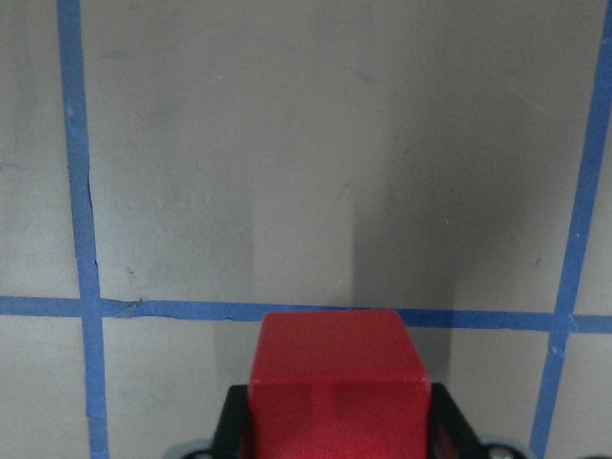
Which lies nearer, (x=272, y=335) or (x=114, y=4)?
(x=272, y=335)

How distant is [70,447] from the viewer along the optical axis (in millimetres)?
263

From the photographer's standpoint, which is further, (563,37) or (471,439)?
(563,37)

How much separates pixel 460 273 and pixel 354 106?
9.6cm

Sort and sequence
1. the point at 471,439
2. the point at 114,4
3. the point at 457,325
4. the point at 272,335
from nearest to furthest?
the point at 471,439 < the point at 272,335 < the point at 114,4 < the point at 457,325

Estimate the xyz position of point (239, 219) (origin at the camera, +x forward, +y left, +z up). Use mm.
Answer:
(234, 32, 5)

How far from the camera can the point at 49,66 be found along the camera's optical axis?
0.215 metres

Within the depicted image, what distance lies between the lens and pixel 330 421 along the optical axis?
0.438 feet

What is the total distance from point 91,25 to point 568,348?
0.276m

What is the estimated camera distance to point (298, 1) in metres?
0.211

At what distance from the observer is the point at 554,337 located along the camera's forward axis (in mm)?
253

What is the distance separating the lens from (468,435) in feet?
0.399

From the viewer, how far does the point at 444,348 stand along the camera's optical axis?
9.95 inches

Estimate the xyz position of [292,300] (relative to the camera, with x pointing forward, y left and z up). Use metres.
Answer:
(0.245, 0.007, -0.036)

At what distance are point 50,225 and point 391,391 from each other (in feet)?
0.597

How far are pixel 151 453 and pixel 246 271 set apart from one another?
0.117m

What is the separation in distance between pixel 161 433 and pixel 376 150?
186 mm

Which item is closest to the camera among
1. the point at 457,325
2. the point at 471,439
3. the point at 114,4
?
the point at 471,439

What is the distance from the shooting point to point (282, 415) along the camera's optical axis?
13.3cm

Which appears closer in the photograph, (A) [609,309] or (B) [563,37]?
(B) [563,37]

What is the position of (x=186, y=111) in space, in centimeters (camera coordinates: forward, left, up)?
(22.1, 5.4, 5.3)

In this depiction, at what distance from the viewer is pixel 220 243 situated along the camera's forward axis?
0.237 m

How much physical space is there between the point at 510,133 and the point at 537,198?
34mm
